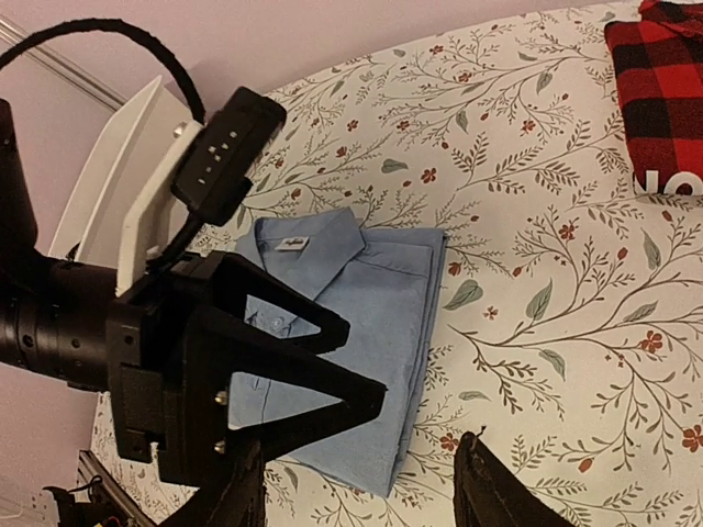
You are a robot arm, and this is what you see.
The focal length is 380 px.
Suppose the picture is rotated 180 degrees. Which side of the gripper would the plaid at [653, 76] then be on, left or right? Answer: Left
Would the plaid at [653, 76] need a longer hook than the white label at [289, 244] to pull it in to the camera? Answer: No
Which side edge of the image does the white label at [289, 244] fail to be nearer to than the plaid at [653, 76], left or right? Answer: Right
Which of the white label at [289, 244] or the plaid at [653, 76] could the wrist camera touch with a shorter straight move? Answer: The plaid
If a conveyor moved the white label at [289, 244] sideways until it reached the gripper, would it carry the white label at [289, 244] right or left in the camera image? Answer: Right
